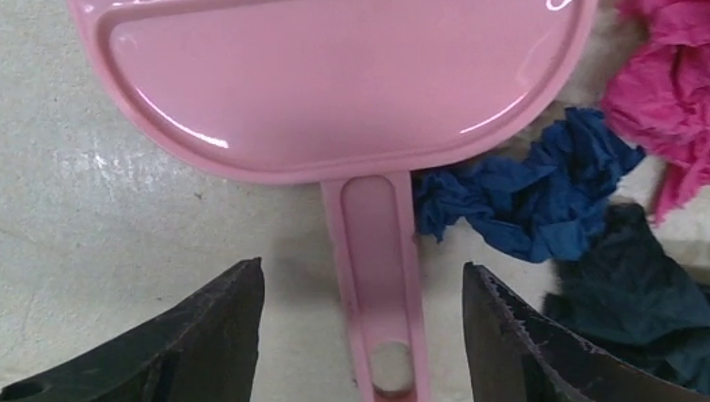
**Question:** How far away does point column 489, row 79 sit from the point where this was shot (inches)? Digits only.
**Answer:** 5.2

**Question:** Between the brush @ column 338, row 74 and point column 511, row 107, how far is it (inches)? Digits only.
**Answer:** 1.6

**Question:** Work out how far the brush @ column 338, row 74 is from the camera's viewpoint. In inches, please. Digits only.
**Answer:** 5.2

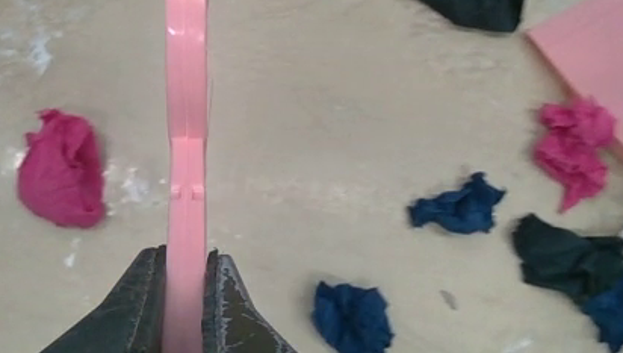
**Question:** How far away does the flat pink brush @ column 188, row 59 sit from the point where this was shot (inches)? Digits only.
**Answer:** 4.9

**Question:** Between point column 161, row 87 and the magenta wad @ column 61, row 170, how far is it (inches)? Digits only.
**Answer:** 3.5

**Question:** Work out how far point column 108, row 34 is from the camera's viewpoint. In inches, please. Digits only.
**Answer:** 15.9

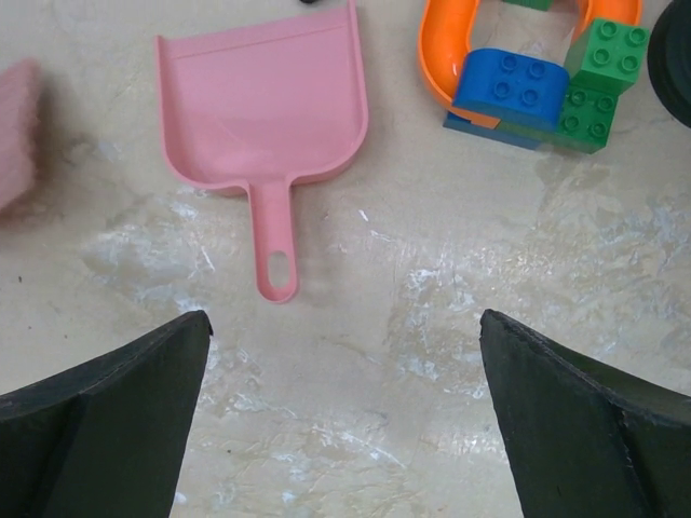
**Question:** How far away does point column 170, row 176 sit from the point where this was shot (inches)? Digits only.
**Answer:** 13.2

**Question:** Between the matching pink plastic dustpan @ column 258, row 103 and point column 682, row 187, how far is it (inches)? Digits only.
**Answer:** 11.6

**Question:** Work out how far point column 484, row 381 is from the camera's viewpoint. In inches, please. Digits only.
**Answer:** 12.4

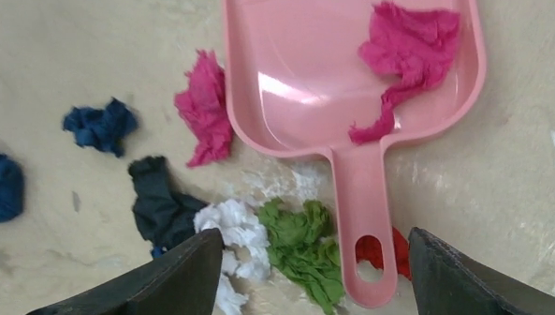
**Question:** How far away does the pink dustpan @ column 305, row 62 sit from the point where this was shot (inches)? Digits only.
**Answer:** 9.9

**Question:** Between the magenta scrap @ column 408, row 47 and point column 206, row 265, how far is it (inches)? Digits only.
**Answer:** 6.5

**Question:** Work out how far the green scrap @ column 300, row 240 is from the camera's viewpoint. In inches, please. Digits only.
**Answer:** 8.8

